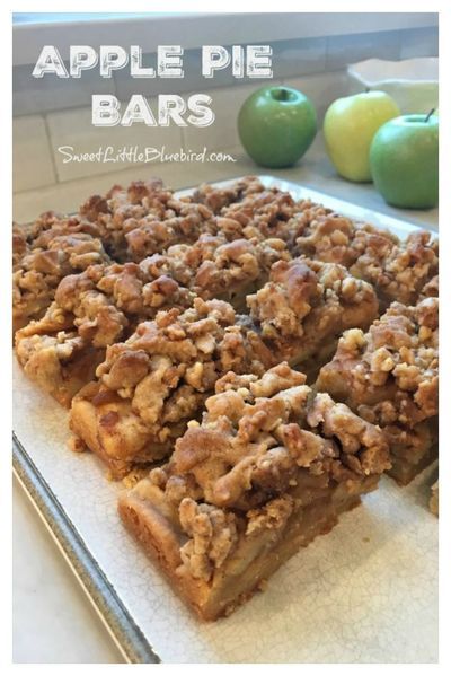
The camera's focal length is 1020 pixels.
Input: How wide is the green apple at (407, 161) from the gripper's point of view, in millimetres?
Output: 74 millimetres
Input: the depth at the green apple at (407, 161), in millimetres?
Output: 819 millimetres
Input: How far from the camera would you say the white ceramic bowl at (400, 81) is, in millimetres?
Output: 975 millimetres
